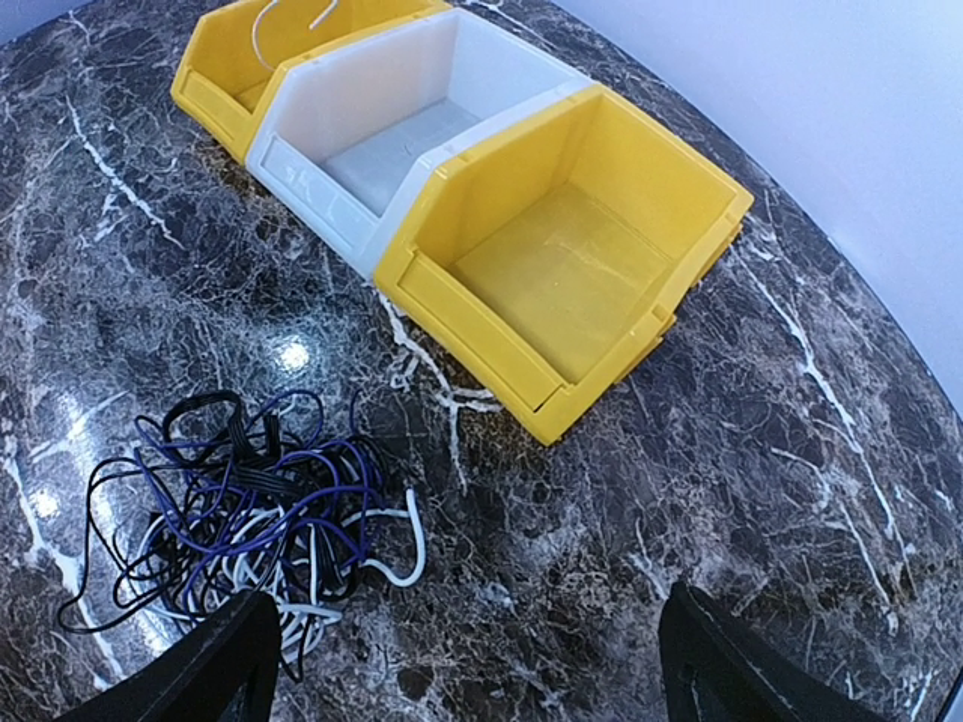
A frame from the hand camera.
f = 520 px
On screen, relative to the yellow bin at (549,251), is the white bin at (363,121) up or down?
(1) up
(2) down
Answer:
1
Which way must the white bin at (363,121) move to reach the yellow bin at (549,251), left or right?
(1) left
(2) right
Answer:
2
